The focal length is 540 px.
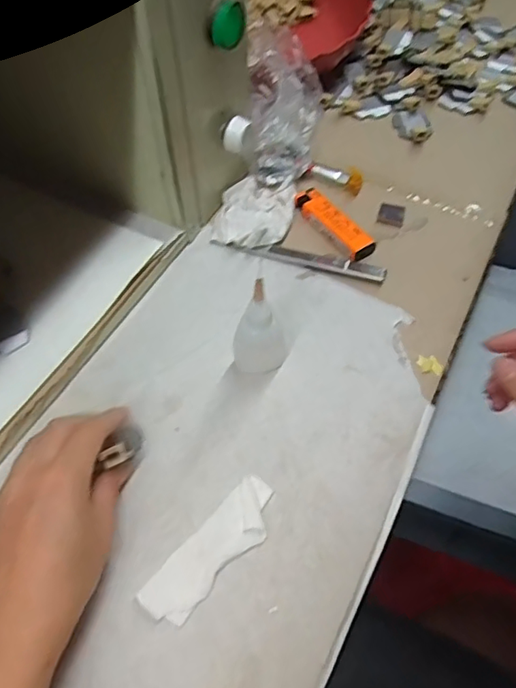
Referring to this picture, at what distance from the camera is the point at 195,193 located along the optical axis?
41.9cm

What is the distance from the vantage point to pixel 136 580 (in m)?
0.301

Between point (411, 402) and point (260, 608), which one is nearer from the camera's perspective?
point (260, 608)

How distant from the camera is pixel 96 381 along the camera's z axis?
0.370 meters

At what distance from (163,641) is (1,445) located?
0.152m

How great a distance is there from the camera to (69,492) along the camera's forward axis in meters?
0.270

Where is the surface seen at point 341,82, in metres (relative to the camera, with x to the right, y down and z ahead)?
(0.087, -0.272, 0.567)

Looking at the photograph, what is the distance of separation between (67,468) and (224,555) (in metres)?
0.100

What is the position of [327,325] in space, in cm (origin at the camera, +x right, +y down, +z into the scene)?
(5.1, -1.4, 39.8)

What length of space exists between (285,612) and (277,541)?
3.7 centimetres

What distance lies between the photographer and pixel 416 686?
0.368 metres

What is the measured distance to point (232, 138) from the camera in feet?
1.354

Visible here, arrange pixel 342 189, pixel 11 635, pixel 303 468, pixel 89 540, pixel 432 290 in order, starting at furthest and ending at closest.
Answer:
pixel 342 189, pixel 432 290, pixel 303 468, pixel 89 540, pixel 11 635

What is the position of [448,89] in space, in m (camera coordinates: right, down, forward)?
(0.189, -0.253, 0.541)

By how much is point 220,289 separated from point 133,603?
0.221 m

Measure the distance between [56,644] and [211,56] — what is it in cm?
35.9

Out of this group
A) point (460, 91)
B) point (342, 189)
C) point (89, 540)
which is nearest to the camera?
point (89, 540)

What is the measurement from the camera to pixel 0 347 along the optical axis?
363 mm

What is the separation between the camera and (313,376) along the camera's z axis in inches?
14.80

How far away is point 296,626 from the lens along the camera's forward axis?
288 millimetres

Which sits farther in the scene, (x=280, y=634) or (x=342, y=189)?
(x=342, y=189)

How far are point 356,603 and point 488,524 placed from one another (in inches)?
7.92

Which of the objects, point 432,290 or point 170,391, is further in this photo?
point 432,290
